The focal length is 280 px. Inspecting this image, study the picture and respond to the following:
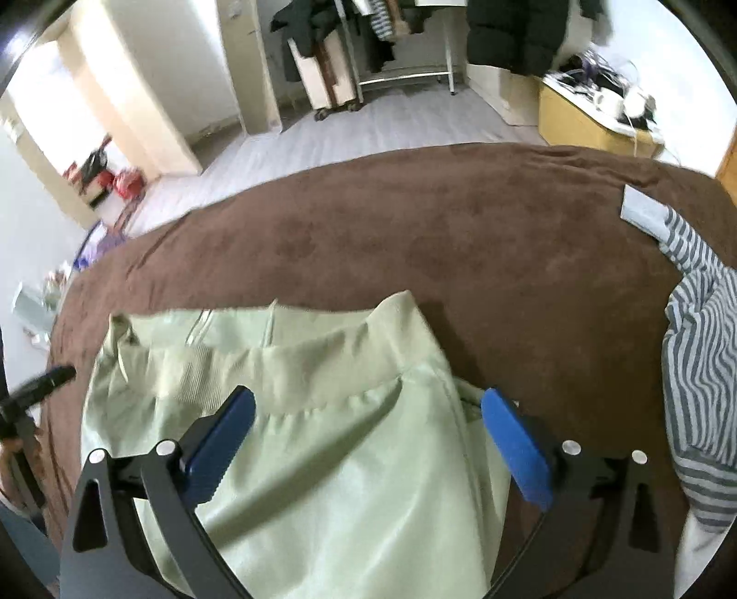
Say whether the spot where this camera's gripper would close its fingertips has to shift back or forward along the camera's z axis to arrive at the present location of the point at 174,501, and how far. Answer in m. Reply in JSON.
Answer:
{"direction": "back", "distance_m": 0.084}

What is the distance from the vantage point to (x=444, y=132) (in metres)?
1.094

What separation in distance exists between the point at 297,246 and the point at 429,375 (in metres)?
0.205

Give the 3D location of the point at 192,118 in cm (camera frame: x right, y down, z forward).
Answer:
(-133.4, -147.1, 149.5)

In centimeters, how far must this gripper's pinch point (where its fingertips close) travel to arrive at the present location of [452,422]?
9.0

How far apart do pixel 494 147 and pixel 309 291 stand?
12.76 inches

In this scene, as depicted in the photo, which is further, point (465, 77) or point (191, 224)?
point (465, 77)

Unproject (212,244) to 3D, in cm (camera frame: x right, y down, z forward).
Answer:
(-21.9, -9.3, 35.2)

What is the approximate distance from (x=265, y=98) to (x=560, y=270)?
6.186ft

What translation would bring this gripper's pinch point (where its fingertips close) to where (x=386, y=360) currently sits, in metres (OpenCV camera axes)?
(0.014, 0.002, 0.095)

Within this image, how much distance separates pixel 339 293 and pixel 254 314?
91 mm

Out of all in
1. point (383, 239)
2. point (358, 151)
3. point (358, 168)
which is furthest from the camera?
point (358, 151)

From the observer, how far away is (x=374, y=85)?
54.12 inches

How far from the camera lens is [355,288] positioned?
0.275 meters

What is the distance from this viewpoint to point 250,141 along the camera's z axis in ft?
4.722

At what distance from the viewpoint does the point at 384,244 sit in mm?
291

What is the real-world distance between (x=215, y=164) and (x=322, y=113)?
2.370ft

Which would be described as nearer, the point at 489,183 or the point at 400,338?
the point at 400,338

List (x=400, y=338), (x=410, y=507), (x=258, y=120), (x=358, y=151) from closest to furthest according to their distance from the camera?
(x=410, y=507) → (x=400, y=338) → (x=358, y=151) → (x=258, y=120)

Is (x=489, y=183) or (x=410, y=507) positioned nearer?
(x=410, y=507)

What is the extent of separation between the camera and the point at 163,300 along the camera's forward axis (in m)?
0.331

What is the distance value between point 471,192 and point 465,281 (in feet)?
0.405

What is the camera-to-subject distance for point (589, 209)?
26.2 centimetres

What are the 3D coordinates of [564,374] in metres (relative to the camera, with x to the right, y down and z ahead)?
(0.171, 0.055, 0.201)

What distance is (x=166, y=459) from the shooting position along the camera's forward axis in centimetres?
6.0

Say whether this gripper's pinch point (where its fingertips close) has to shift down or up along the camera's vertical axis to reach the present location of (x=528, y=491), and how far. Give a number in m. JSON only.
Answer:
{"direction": "down", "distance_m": 0.021}

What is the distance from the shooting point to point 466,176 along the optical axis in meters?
0.312
